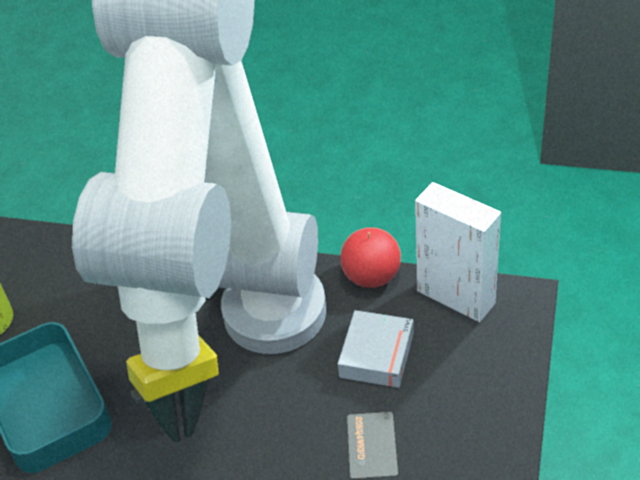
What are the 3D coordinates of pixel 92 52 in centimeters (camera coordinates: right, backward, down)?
(-64.6, -294.3, -53.2)

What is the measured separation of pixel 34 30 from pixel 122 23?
231.7 cm

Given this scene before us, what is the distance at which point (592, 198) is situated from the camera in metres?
2.38

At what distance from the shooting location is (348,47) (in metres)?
2.86

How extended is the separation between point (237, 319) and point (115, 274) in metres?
0.42

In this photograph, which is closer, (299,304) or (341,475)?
(341,475)

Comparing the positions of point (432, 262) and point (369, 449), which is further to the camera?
point (432, 262)

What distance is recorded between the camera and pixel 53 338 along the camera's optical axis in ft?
4.41

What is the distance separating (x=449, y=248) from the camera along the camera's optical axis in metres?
1.26

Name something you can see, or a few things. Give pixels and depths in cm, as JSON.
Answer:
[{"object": "tray", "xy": [47, 399], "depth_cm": 128.8}]

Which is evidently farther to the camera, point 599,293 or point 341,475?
point 599,293

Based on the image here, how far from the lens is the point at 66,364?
1324 mm

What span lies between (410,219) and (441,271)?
1082 mm

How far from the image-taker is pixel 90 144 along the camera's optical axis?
2661 millimetres

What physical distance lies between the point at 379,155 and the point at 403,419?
137.8 centimetres

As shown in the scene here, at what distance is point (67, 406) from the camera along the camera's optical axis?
1278mm

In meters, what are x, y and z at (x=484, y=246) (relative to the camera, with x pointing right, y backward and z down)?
(0.194, -1.220, 0.008)

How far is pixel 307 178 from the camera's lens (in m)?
2.50
